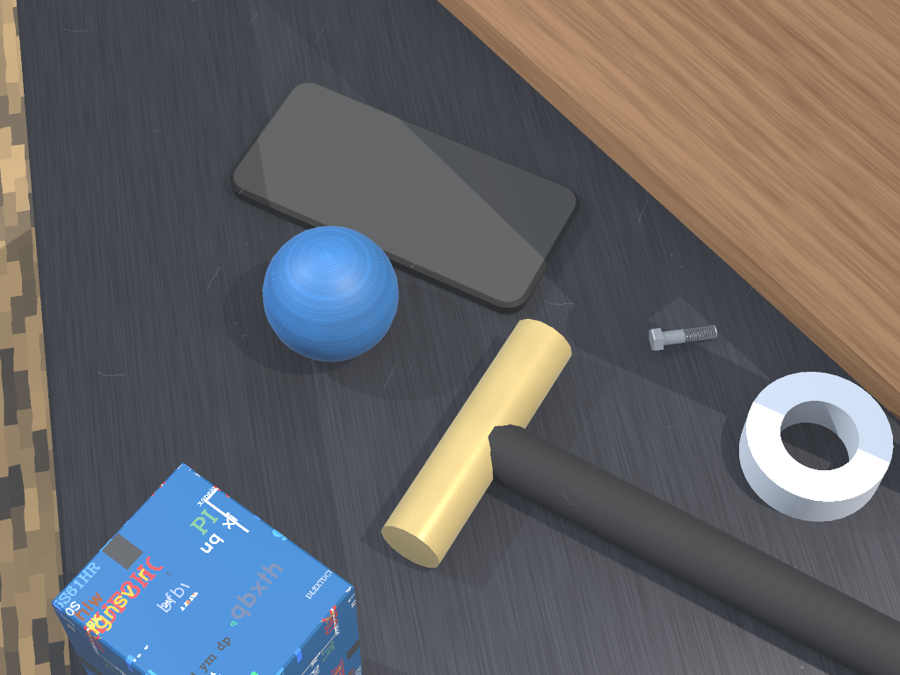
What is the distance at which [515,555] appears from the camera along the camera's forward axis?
66.8cm

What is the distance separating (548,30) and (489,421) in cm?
21.7

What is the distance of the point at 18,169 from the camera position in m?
1.65

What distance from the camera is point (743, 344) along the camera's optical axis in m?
0.72

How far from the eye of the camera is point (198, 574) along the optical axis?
1.733 feet

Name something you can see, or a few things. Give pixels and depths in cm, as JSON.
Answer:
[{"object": "phone", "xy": [408, 195], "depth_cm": 74.9}, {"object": "ball", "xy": [330, 293], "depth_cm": 66.9}]

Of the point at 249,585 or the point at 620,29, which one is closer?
the point at 249,585

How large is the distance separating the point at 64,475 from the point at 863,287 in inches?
13.63

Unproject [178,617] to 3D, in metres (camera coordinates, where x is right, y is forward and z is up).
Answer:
(-0.085, 0.521, -0.087)

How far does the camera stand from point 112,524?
67.3cm

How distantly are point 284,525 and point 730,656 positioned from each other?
0.605 feet

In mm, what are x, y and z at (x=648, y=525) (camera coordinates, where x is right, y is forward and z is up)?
(77, 649, -73)

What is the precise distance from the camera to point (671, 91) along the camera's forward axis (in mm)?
771

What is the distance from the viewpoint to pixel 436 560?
2.138 ft

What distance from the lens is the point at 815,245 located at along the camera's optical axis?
728 millimetres

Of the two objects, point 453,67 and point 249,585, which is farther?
point 453,67

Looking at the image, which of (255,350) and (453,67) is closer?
(255,350)
